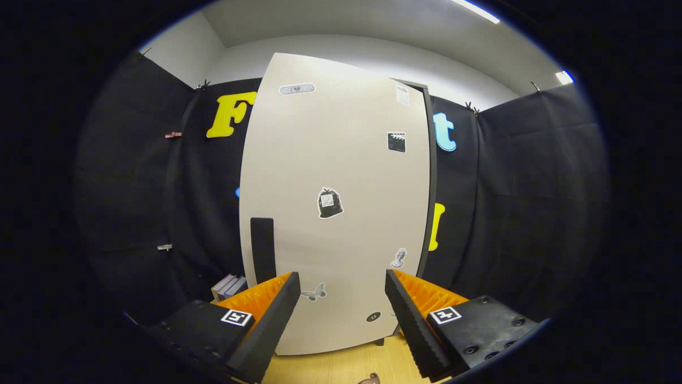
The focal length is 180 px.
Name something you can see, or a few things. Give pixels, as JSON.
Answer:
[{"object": "wooden floor", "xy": [339, 369]}, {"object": "shoe cabinet", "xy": [339, 211]}, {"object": "black booth wall", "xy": [147, 182]}, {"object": "black handle", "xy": [262, 250]}]

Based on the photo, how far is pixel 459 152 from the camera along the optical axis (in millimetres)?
931

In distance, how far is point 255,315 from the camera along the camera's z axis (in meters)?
0.074

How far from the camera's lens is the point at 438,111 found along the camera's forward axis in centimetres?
92.8

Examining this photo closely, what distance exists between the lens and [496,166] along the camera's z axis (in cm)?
81.1

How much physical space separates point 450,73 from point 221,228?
1917 mm

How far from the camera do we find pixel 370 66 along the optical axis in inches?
36.07

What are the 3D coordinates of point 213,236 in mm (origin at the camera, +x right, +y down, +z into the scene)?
(-589, 230, 689)

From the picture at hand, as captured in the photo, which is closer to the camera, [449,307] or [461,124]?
[449,307]

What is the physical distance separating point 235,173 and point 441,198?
41.10 inches

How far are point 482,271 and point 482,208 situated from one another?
451 mm

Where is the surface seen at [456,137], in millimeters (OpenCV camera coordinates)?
(707, -386, 932)

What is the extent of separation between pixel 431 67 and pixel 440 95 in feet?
1.102

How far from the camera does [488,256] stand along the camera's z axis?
773 mm

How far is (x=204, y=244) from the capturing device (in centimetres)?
67.5

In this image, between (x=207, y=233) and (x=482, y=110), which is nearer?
(x=207, y=233)

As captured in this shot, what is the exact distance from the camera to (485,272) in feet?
2.464

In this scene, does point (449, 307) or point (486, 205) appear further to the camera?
point (486, 205)
